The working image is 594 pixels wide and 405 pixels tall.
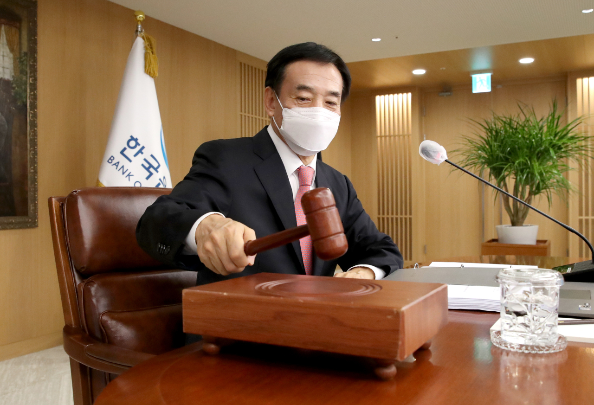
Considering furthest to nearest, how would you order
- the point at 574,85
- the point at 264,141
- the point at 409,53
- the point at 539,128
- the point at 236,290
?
the point at 574,85 → the point at 409,53 → the point at 539,128 → the point at 264,141 → the point at 236,290

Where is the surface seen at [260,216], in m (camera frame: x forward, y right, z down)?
(1.34, -0.10, 0.04)

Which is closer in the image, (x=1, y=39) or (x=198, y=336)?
(x=198, y=336)

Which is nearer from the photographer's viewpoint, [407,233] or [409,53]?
[409,53]

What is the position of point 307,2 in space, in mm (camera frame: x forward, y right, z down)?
(4055, 92, -1680)

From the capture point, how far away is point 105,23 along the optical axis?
13.4 feet

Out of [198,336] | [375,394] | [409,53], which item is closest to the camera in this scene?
[375,394]

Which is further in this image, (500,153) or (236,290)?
(500,153)

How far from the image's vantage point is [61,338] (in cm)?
375

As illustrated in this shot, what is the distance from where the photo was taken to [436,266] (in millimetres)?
1682

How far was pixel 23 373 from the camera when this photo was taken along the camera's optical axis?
3.08m

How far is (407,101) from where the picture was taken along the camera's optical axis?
7516 mm

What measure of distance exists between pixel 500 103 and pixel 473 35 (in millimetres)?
2468

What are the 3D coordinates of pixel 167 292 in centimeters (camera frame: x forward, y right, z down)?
(144, -39, 27)

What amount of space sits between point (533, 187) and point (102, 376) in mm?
4074

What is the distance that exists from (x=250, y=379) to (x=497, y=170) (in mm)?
4225

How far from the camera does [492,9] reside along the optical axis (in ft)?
13.9

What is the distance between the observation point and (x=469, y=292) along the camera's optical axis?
1.14m

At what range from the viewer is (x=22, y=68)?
3477 millimetres

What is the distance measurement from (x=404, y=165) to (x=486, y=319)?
6796 millimetres

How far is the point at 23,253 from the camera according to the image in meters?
3.55

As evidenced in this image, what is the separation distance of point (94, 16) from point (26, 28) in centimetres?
64

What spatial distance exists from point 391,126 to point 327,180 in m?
6.36
